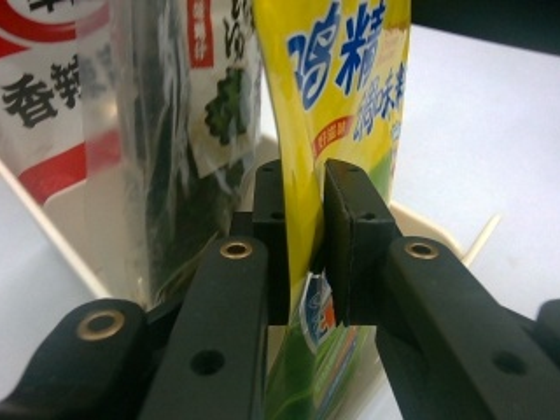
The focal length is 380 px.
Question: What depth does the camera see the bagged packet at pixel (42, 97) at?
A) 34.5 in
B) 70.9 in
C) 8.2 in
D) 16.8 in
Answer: C)

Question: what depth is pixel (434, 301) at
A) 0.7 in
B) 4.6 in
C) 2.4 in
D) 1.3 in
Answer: C)

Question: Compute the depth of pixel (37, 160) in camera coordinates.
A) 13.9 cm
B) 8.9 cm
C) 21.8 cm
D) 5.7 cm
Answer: C)

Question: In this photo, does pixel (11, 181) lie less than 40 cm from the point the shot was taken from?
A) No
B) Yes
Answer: B)

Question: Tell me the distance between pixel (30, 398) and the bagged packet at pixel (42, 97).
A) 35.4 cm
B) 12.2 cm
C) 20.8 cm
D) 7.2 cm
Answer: C)

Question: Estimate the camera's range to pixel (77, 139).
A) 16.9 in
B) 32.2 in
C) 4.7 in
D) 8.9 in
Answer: D)

